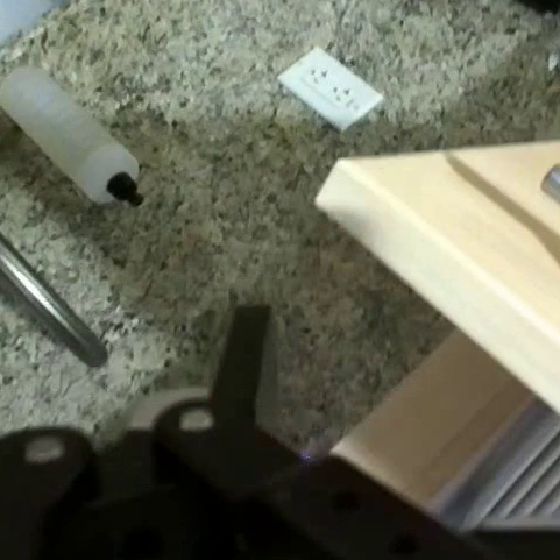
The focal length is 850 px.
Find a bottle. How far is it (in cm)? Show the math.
Position in the image: (91, 156)
Edges: (52, 160), (94, 119)
Size in pixels = √((94 − 52)² + (160 − 119)²) = 59 px
Physical size ≈ 6.1 cm
Depth = focal length × physical size / size in pixels = 850 × 6.1 / 59 = 87.9 cm
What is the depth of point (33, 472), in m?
0.102
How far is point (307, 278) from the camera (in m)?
0.883
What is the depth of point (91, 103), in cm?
100.3
